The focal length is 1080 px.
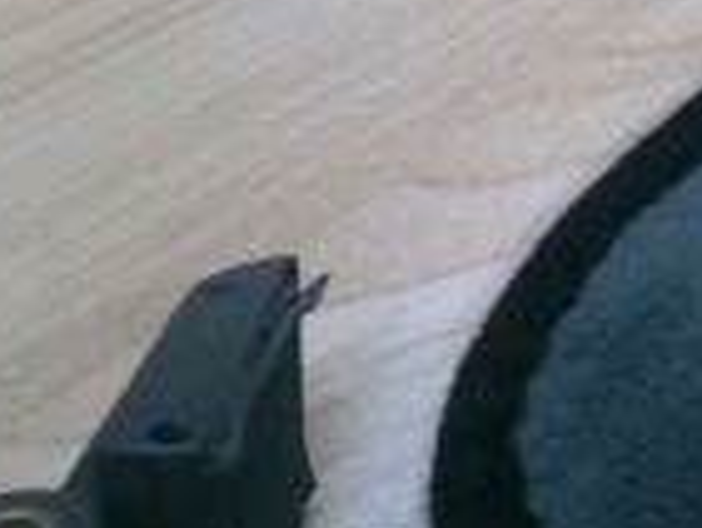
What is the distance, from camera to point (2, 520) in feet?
0.229

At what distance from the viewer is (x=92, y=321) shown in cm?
12.2

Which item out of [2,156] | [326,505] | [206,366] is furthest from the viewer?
[2,156]

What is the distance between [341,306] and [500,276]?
1.9 cm

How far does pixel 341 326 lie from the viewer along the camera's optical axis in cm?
12.1

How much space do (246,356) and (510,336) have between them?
0.148 feet

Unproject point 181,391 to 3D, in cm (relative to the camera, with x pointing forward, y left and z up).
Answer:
(7.8, 1.2, -0.9)

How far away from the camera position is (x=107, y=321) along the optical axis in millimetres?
122

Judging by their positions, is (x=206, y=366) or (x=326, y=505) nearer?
(x=206, y=366)

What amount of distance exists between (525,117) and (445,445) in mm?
44

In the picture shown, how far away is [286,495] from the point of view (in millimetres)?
92

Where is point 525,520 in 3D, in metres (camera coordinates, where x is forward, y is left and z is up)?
(0.110, -0.018, -0.026)

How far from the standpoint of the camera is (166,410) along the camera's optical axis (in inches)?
2.97

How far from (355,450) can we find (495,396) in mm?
16

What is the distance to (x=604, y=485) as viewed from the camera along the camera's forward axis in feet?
0.363

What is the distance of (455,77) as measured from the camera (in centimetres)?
13.7

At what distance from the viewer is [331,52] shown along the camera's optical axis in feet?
0.454

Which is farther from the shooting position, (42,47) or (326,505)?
(42,47)

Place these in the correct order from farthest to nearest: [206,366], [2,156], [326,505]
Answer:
1. [2,156]
2. [326,505]
3. [206,366]

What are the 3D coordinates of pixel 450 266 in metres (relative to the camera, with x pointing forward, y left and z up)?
(0.124, -0.012, 0.000)

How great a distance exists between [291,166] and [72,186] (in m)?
0.026

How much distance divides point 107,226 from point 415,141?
1.49 inches
